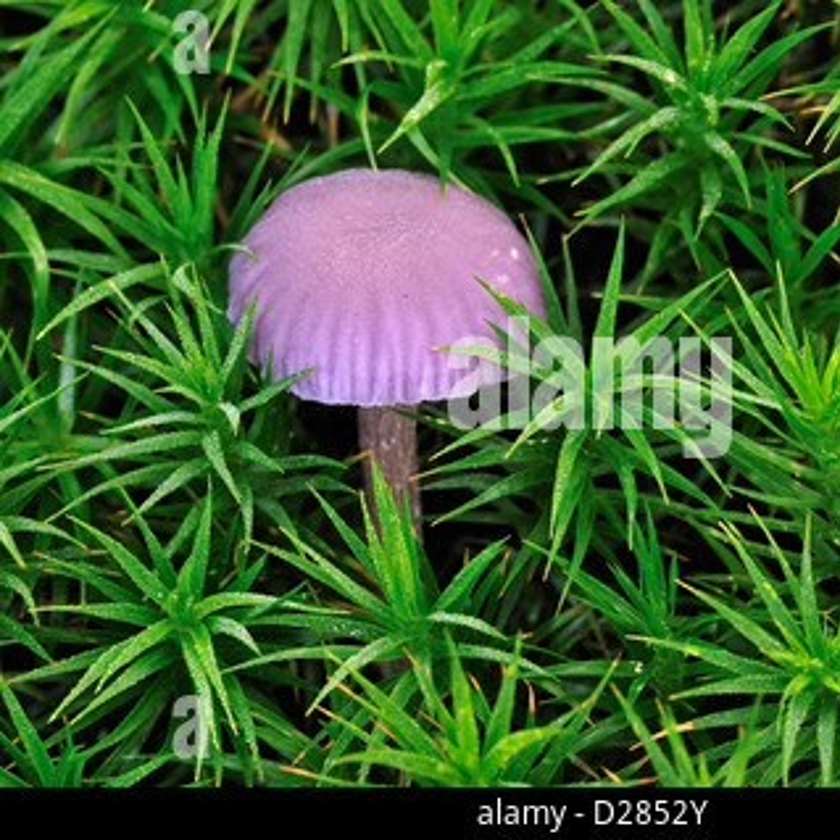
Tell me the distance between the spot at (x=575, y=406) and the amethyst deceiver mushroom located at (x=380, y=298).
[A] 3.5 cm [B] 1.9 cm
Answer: [B]
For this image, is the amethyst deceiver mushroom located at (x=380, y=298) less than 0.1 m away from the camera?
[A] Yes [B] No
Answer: [B]
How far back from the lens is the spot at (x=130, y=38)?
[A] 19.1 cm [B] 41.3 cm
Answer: [A]
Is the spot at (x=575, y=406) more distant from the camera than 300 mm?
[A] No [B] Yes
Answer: [A]
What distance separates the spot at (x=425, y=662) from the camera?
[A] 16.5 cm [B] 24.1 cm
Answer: [A]
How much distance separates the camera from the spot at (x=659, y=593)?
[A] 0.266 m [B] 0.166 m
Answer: [B]
